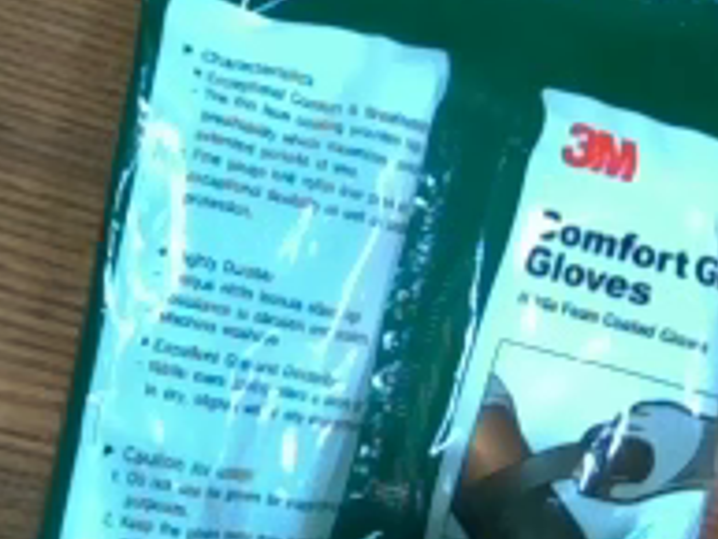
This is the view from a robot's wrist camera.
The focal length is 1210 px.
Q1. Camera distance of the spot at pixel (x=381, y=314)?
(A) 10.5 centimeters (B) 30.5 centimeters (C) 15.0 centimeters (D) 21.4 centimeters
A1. D

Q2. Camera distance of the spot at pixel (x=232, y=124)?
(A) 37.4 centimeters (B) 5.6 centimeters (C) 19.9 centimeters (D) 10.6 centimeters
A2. C

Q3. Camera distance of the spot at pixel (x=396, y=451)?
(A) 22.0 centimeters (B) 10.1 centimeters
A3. A

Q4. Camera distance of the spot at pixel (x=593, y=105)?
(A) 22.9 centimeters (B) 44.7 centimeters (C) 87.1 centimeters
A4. A

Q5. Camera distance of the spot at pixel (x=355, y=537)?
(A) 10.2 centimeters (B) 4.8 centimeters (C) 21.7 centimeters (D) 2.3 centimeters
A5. C

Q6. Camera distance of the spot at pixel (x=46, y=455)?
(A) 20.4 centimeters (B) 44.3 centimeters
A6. A

